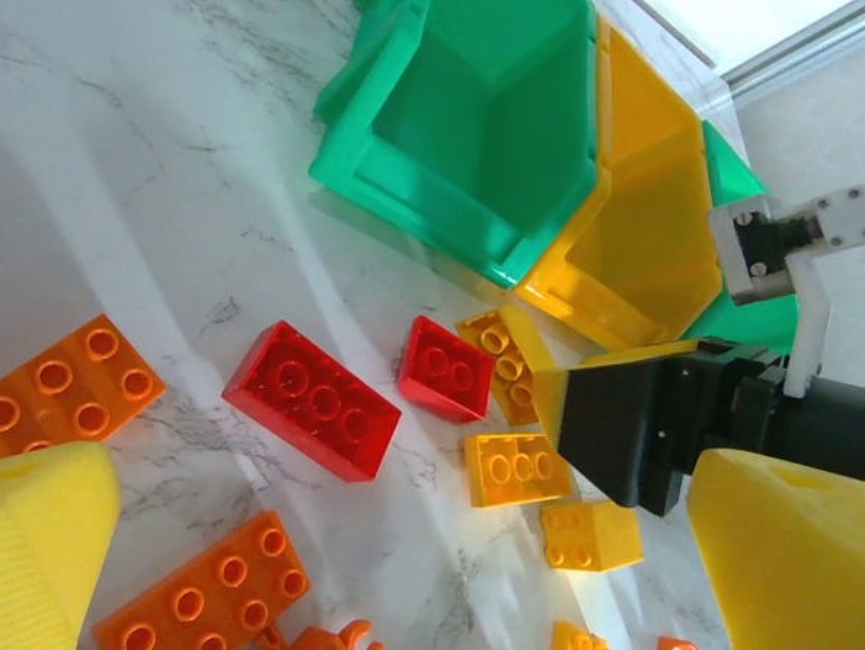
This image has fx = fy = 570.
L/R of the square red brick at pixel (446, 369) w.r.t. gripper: right
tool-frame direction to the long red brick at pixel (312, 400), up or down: down
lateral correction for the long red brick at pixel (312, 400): left
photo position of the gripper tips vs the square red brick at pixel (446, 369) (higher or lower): lower
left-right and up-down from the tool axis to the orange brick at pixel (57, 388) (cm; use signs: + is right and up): [-9.9, -2.9]
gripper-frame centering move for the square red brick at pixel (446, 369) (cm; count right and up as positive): [1.9, -8.0]
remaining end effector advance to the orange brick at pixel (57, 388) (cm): 5.8
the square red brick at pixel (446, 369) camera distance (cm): 25.5
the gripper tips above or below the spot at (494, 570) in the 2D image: above
